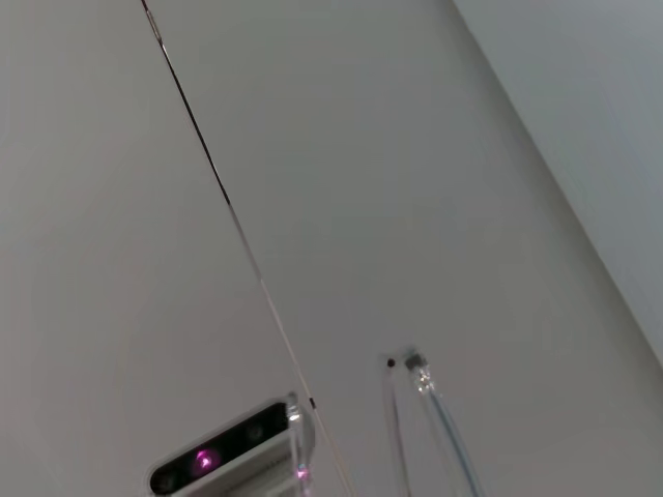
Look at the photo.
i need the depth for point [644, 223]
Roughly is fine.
58 cm or so.
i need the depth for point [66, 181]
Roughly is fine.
66 cm or so.
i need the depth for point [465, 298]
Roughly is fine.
65 cm or so.
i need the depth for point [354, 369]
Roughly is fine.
64 cm or so.
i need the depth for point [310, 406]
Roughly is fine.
63 cm or so.
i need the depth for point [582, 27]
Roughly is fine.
56 cm or so.
